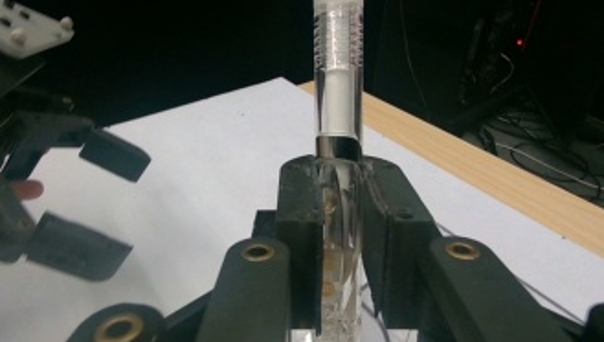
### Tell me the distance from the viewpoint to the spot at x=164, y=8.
69.2 cm

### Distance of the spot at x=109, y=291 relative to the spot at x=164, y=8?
56.5 cm

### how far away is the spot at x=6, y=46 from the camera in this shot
17.7 cm

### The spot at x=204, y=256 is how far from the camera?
30.3 cm

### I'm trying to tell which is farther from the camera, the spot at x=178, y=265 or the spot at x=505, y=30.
the spot at x=505, y=30

